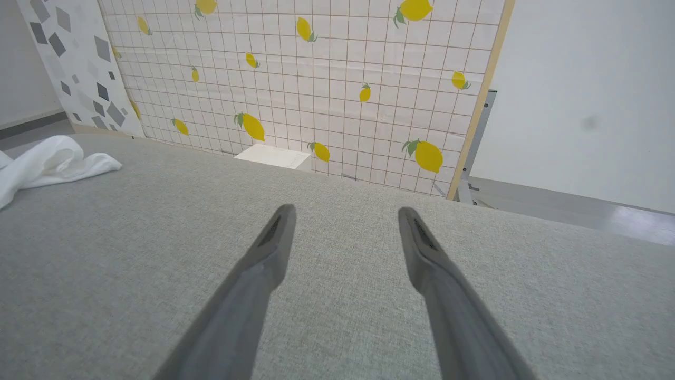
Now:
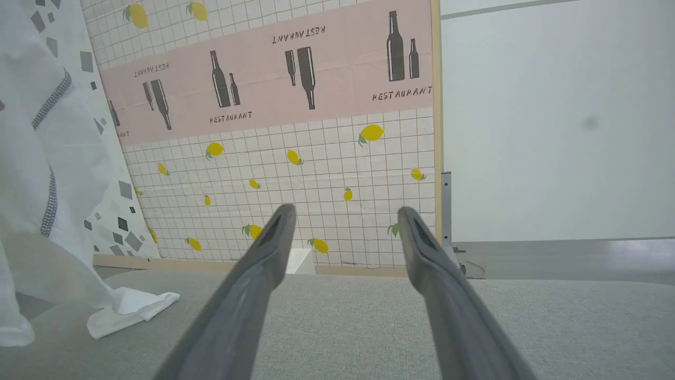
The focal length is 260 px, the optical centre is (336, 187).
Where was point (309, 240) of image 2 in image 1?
[309, 144]
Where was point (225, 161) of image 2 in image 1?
[218, 23]
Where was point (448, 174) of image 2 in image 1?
[493, 92]
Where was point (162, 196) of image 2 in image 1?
[143, 62]
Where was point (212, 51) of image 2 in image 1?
out of view
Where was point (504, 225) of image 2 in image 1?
[534, 168]
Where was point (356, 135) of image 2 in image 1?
[393, 9]
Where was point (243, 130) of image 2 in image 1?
out of view
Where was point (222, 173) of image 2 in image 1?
[213, 41]
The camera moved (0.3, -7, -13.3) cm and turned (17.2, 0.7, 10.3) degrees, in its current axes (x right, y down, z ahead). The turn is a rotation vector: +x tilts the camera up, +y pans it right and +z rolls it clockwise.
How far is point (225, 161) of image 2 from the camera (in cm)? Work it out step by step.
Same point in image 1: (218, 23)
Lens distortion: small
Without the rotation = (218, 23) rotated by (-17.2, -0.7, -10.3) degrees = (210, 136)
Parallax in y = 136 - 161 = -25 px
Pixels from centre = 136 - 187 = -51 px
Depth = (focal length * move down - pixels from centre * move ahead) / parallax = (260 * (-7) - (-51) * (-13.3)) / (-25) = (-1820 - 678.3) / (-25) = -2498.3 / (-25) = 99.9 cm
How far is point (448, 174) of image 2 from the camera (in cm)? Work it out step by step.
Same point in image 1: (493, 92)
Lens distortion: small
Without the rotation = (493, 92) rotated by (-17.2, -0.7, -10.3) degrees = (466, 150)
Parallax in y = 150 - 174 = -24 px
Pixels from centre = 150 - 187 = -37 px
Depth = (focal length * move down - pixels from centre * move ahead) / parallax = (260 * (-7) - (-37) * (-13.3)) / (-24) = (-1820 - 492.1) / (-24) = -2312.1 / (-24) = 96.3 cm
